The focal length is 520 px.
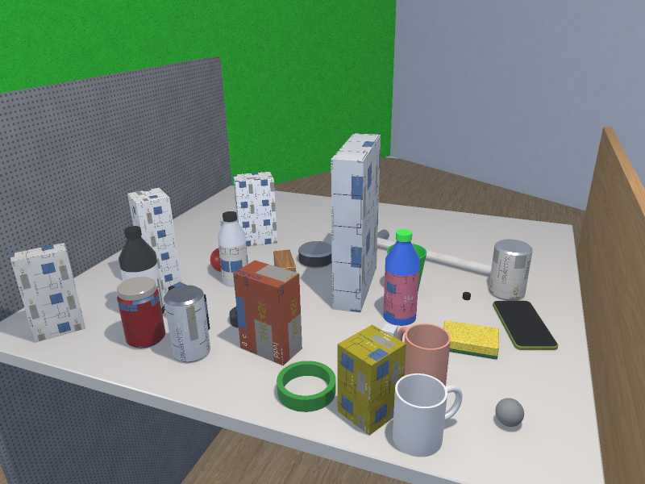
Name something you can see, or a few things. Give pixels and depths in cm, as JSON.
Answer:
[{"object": "jar", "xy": [140, 312], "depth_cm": 91.1}, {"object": "can", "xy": [509, 269], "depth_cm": 104.6}, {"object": "bottle", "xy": [231, 248], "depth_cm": 110.7}, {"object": "box", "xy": [157, 231], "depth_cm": 106.9}]

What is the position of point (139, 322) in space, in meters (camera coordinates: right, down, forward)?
(-0.323, 0.142, 0.918)

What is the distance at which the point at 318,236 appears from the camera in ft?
4.55

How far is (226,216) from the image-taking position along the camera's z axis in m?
1.09

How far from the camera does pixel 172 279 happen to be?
3.689 ft

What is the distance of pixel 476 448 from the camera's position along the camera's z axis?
72.4 cm

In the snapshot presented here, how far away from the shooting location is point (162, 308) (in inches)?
41.26

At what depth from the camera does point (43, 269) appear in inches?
36.59

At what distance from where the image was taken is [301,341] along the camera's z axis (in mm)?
931

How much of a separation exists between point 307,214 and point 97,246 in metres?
0.58

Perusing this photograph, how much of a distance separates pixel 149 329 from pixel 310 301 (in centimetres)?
32.7

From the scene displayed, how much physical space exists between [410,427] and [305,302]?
43.8 cm

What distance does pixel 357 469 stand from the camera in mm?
1801

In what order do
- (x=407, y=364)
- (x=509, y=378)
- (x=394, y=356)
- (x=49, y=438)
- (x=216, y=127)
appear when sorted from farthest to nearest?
(x=216, y=127)
(x=49, y=438)
(x=509, y=378)
(x=407, y=364)
(x=394, y=356)

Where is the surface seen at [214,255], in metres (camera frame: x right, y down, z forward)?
(-0.246, 0.030, 1.186)

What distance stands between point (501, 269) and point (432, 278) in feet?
0.53

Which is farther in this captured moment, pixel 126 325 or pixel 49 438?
pixel 49 438

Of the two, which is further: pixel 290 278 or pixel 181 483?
pixel 181 483
